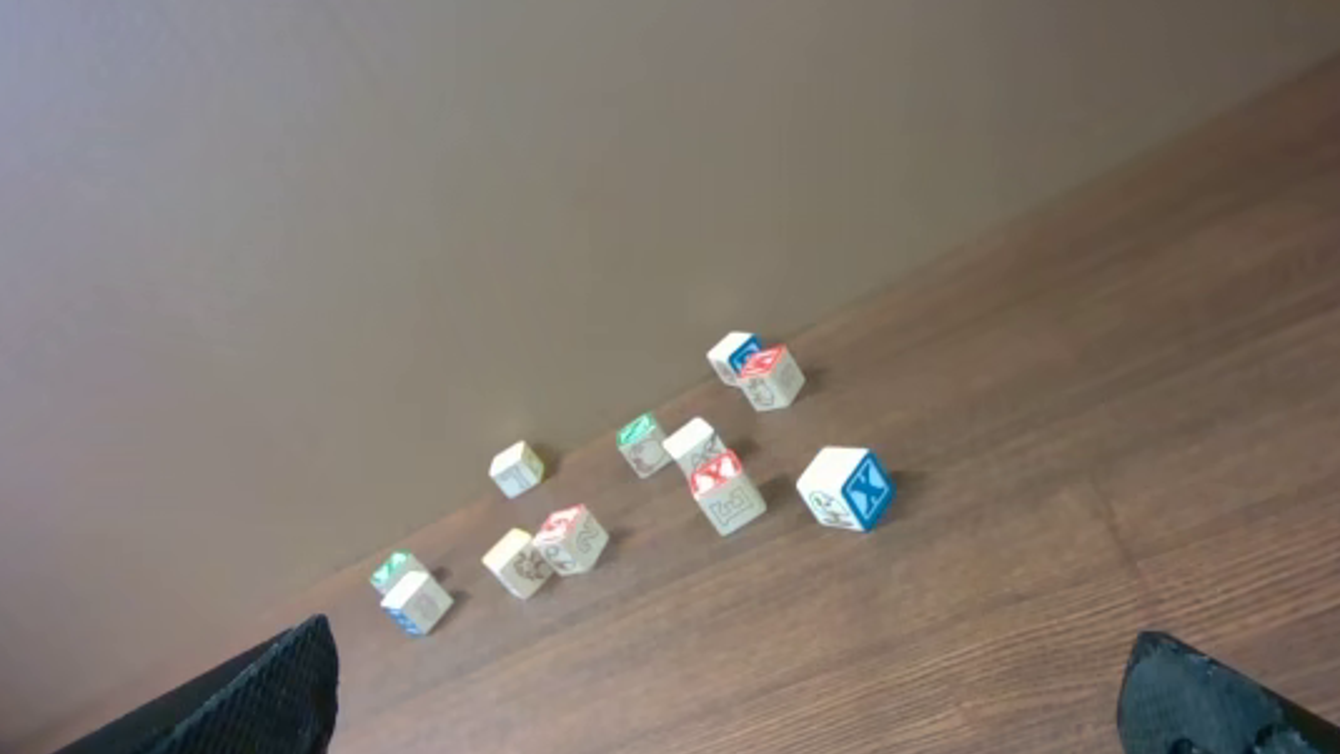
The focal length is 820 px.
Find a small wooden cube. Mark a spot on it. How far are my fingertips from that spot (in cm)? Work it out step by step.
Where the fingertips would meet: at (727, 669), depth ≈ 9.5 cm
Small wooden cube: at (572, 537), depth ≈ 51.7 cm
Ahead = object depth - fingertip depth = 51.7 - 9.5 = 42.2 cm
Right of the fingertips ≈ -9.9 cm
Down from the fingertips ≈ 7.1 cm
Straight-line distance = sqrt(ahead^2 + right^2 + down^2) = sqrt(42.2^2 + (-9.9)^2 + 7.1^2) = 43.9 cm
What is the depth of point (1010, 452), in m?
0.40
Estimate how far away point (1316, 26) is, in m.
0.55
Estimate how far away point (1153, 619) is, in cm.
28.2
